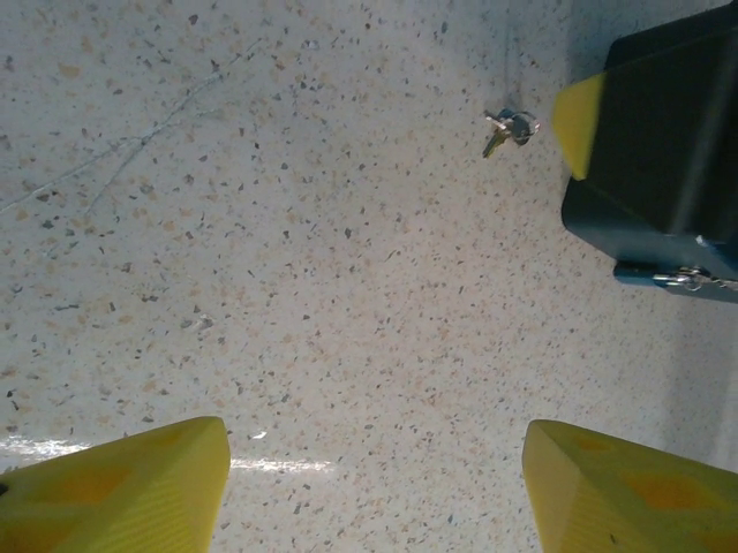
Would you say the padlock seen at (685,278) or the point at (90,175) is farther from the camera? The padlock seen at (685,278) is farther.
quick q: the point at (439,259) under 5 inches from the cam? no
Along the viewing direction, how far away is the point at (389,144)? Looks like 8 inches.
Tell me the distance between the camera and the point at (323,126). Roughly 7 inches from the viewpoint.
